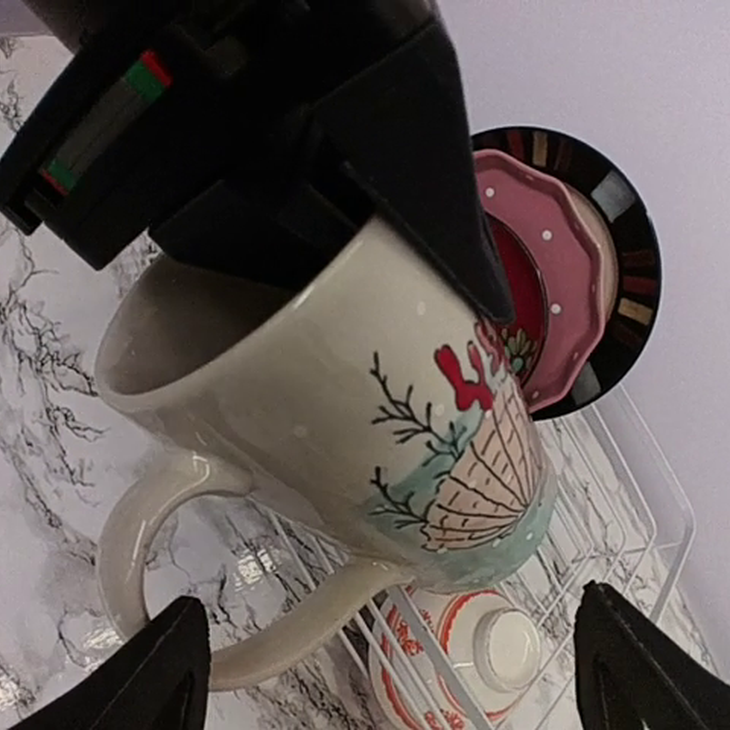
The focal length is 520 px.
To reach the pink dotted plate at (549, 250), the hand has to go right.
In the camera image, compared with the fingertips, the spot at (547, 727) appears lower.
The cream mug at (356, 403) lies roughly 4 cm from the fingertips.
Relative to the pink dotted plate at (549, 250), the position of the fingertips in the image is lower.
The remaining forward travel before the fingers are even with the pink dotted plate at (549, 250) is 27 cm.
